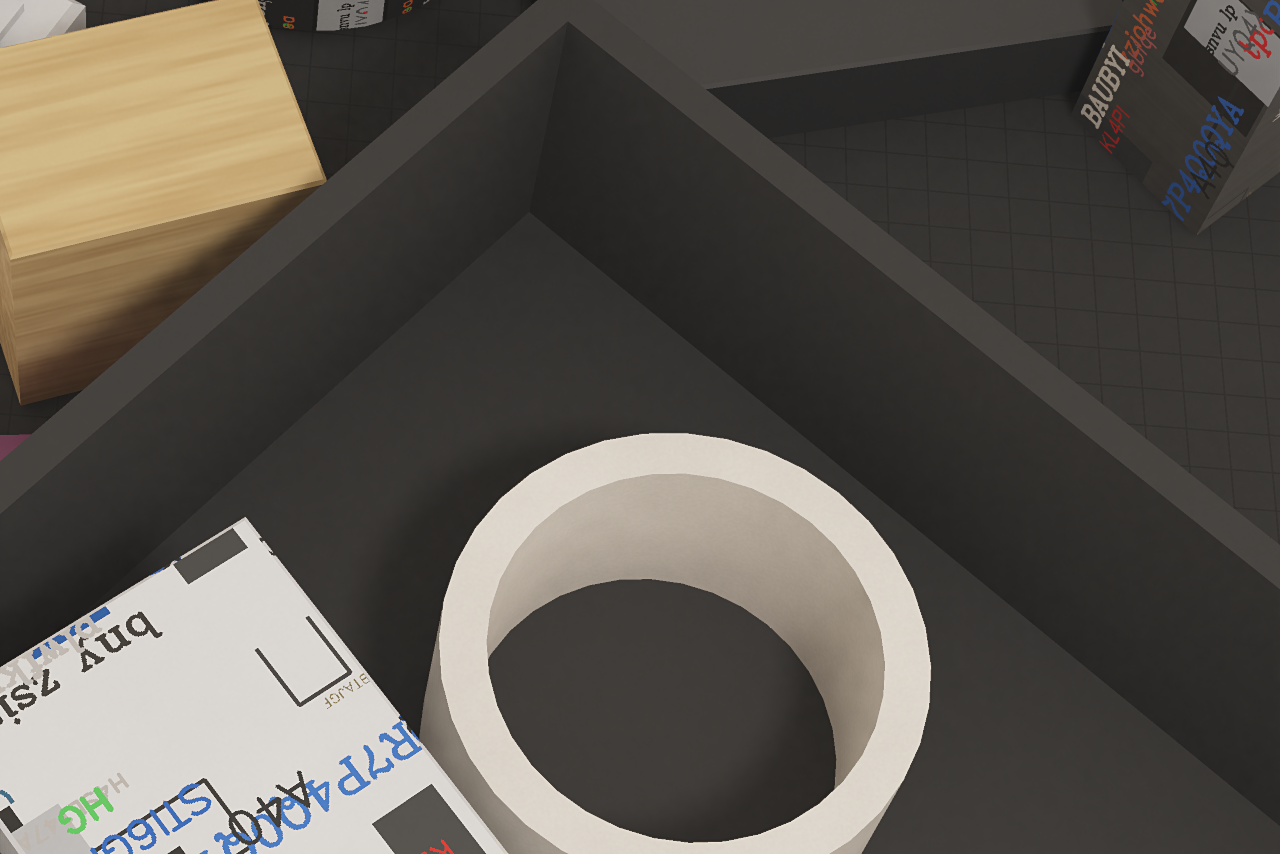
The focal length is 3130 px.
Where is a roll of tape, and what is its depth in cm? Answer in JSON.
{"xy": [717, 546], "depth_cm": 63.3}
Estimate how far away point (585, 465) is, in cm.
60.6
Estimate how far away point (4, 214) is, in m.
0.604
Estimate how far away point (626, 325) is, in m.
0.678
